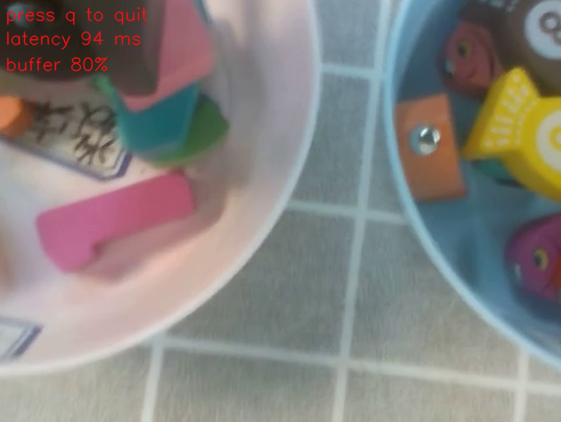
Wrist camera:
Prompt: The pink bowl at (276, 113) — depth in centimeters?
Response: 16.8

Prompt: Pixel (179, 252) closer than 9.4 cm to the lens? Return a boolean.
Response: false

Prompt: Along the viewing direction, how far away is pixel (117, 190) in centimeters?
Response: 17.3

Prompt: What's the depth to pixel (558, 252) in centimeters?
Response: 17.4

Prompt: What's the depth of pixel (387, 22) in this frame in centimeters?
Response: 19.5

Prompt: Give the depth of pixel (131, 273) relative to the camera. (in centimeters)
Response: 17.9

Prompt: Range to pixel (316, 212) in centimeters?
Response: 18.7

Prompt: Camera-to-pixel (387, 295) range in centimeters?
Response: 18.6

